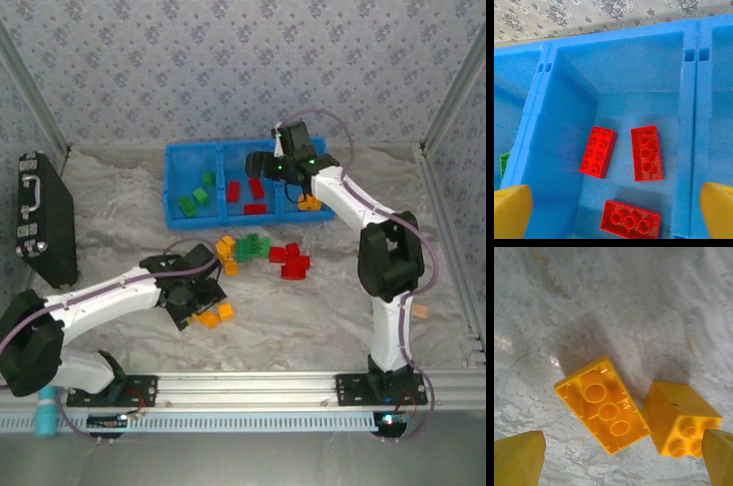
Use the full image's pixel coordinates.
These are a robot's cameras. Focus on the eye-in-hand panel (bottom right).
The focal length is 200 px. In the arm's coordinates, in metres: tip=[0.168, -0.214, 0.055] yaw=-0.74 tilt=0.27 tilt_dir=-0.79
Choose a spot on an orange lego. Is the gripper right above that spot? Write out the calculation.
Orange lego: pixel (676, 419)
Spot straight below the gripper: (610, 408)
Gap right in the image ≈ 0.033 m
Gap up in the image ≈ -0.001 m
Image right, in the arm's axes = (cos(yaw), sin(yaw)) = (cos(-0.74), sin(-0.74)) = (0.738, -0.674)
Image up, in the arm's axes = (-sin(yaw), cos(yaw)) = (0.674, 0.738)
Move = gap right * image right + gap up * image up = 0.033 * (0.738, -0.674) + (-0.001) * (0.674, 0.738) = (0.024, -0.023) m
New position = tip + move = (0.168, -0.214) + (0.024, -0.023) = (0.192, -0.237) m
Distance to move = sqrt(0.024^2 + (-0.023)^2) = 0.033 m
Lined up (within 0.02 m)? 0.033 >= 0.02, so no
